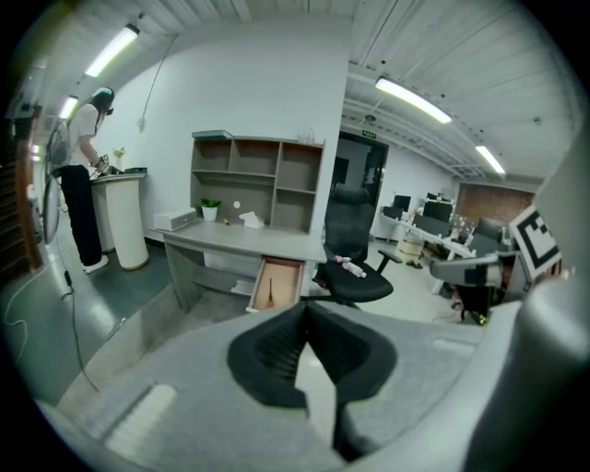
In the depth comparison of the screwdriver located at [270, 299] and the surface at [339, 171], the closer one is the screwdriver located at [270, 299].
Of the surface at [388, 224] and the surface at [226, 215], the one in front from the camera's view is the surface at [226, 215].
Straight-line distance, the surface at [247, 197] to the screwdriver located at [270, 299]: 0.70 m.
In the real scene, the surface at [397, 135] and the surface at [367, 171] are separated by 1.32 m, point to point.
